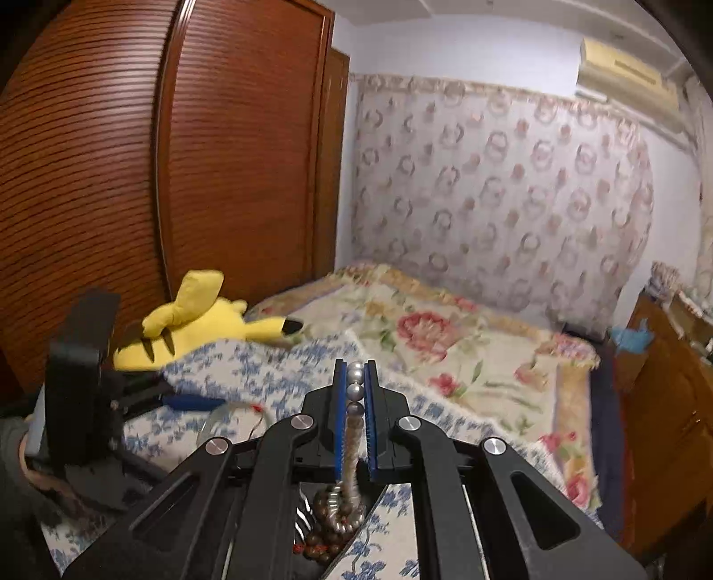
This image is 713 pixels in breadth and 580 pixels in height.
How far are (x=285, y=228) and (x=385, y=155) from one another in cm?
119.7

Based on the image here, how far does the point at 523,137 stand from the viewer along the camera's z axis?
1297mm

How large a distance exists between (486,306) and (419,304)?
3.074 ft

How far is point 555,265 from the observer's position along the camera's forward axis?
1.479 meters

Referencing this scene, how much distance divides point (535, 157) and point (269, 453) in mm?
1972

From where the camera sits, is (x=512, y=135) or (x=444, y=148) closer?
(x=512, y=135)

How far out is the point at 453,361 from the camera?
880 millimetres

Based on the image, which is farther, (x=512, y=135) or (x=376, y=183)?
(x=376, y=183)

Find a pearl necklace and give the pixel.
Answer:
[355,392]

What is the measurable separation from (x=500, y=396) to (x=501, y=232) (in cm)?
129.8

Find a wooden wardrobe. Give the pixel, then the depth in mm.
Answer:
(133, 178), 552 mm

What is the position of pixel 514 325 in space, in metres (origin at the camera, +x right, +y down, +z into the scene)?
(0.717, 0.110, 1.088)

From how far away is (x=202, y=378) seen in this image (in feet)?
1.202

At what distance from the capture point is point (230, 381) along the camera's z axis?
0.371 m

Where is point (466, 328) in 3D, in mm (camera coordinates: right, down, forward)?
(461, 112, 1068)

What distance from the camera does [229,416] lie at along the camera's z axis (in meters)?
0.313

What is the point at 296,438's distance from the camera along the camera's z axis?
73mm

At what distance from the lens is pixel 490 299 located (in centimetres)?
183.9

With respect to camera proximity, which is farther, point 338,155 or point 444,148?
point 338,155
